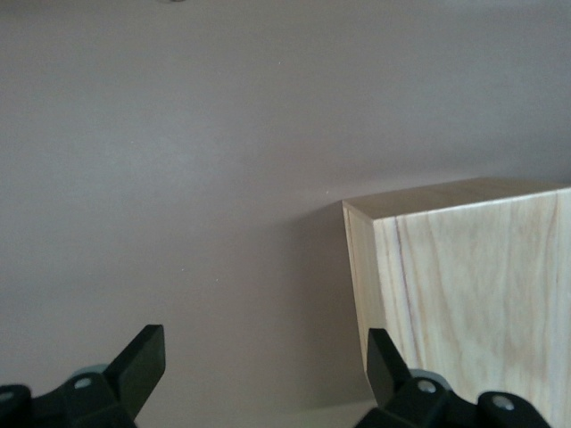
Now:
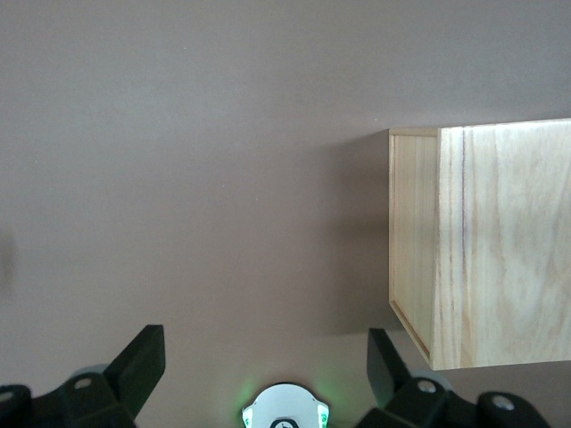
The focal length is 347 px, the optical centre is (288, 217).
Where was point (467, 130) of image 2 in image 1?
[399, 220]
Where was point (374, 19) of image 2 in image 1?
[314, 98]
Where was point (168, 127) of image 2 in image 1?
[123, 219]
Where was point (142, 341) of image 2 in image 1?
on the gripper
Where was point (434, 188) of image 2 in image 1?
[376, 276]
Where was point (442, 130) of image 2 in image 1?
[375, 222]
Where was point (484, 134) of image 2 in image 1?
[417, 222]
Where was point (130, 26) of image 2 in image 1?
[79, 127]
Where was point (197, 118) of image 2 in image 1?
[151, 207]
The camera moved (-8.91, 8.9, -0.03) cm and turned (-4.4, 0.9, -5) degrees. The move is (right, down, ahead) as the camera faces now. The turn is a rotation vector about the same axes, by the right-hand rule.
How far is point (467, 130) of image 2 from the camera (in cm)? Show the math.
In image 1: (399, 220)
Lens distortion: small
With the camera's turn undone = (399, 220) rotated by (4.4, -0.9, 5) degrees = (394, 203)
Shift in x = 394 - 467 = -73 px
Pixels from centre = 394 - 288 = 106 px
Depth = (focal length · move right - pixels from centre · move ahead) / shift = (347 · (-8.91) - 106 · (-0.03)) / (-73) = (-3091.77 - (-3.18)) / (-73) = -3088.59 / (-73) = 42.3 cm
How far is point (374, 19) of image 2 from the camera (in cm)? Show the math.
In image 1: (314, 98)
Lens distortion: small
With the camera's turn undone = (314, 98) rotated by (4.4, -0.9, 5) degrees = (321, 70)
Shift in x = 321 - 374 = -53 px
Pixels from centre = 321 - 288 = 33 px
Depth = (focal length · move right - pixels from centre · move ahead) / shift = (347 · (-8.91) - 33 · (-0.03)) / (-53) = (-3091.77 - (-0.99)) / (-53) = -3090.78 / (-53) = 58.3 cm
